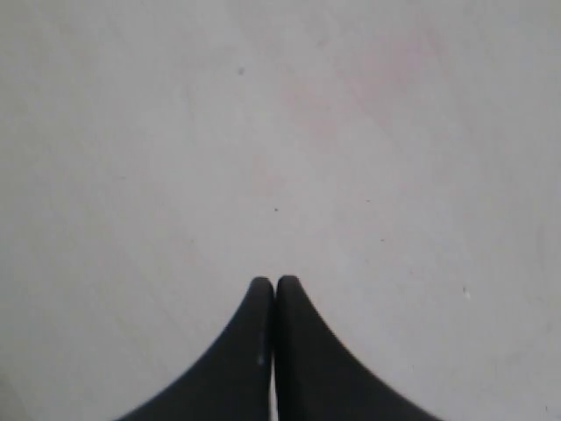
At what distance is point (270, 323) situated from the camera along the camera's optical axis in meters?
0.092

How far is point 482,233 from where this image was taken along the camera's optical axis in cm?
28.4

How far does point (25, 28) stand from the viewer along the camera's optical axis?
0.823 feet

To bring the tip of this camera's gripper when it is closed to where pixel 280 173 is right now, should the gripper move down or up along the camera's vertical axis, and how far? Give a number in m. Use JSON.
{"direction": "up", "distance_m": 0.044}

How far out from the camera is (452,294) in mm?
286

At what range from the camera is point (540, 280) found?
290 mm

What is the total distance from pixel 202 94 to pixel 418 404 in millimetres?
246

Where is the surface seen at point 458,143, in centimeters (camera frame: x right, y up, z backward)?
(11.5, 3.2, -27.7)

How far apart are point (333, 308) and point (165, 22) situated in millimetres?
204

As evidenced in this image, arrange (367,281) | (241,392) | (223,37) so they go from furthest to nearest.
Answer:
(367,281), (223,37), (241,392)

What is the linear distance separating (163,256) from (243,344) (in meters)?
0.197

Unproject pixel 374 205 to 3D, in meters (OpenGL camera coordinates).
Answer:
(0.061, -0.008, -0.276)

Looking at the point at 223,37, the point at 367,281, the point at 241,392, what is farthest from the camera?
the point at 367,281

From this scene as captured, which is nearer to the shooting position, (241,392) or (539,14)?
(241,392)

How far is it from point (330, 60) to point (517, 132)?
130 mm

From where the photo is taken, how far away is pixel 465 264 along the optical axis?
11.22 inches

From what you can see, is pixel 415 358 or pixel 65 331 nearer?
pixel 65 331

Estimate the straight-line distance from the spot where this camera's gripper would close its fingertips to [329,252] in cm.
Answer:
16.0

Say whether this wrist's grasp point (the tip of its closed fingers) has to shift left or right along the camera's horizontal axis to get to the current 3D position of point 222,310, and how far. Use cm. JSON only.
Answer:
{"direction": "left", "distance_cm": 3.6}

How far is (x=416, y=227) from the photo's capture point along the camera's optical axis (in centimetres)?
28.0

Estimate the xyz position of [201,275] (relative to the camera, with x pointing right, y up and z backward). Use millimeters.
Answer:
(-49, -52, -271)

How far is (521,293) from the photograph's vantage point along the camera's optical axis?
0.952 feet

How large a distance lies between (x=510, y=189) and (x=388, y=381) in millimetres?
149

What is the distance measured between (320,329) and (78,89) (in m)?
0.228

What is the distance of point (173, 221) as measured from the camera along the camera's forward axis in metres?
0.267

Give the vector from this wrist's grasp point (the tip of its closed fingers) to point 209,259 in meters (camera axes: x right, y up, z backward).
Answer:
(-0.043, -0.009, -0.150)
